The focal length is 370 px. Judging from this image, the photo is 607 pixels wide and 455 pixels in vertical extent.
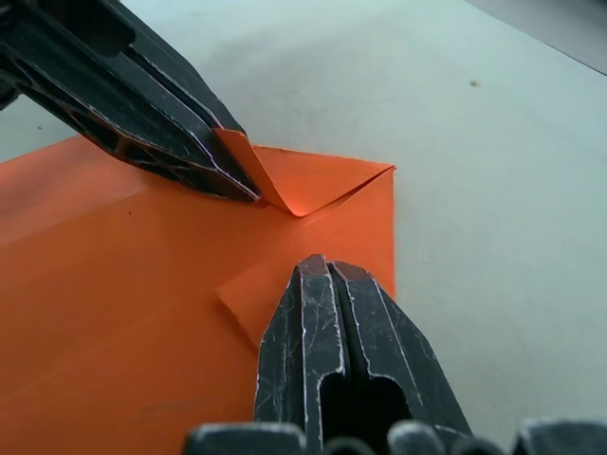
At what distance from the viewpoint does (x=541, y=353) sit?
0.10 m

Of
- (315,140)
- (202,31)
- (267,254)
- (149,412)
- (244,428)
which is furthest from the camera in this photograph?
(202,31)

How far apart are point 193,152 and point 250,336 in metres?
0.05

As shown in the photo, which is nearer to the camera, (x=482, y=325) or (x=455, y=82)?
(x=482, y=325)

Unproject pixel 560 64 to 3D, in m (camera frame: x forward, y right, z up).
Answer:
(0.194, 0.136, 0.086)

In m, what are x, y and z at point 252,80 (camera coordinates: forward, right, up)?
(0.172, -0.024, 0.068)

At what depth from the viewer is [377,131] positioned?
153 millimetres

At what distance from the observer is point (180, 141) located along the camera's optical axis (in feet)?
0.33

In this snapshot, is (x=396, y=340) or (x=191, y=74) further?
(x=191, y=74)

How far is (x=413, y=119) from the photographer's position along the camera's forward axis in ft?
0.52

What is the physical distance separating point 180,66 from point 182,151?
0.02 m

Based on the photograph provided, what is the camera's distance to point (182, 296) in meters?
0.10

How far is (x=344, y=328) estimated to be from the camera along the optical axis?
0.07 metres

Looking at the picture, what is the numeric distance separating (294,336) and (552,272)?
0.10 metres

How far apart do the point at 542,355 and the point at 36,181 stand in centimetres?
16.8

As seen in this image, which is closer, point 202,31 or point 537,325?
point 537,325

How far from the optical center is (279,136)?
0.488ft

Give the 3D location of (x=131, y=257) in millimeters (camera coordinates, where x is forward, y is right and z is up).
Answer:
(112, -52, -10)

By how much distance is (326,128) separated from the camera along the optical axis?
0.15m

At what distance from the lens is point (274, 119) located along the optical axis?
0.15m

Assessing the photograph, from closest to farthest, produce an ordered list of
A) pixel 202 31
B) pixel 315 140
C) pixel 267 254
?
pixel 267 254, pixel 315 140, pixel 202 31

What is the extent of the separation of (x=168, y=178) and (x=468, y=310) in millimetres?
95

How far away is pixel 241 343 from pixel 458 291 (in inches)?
2.56
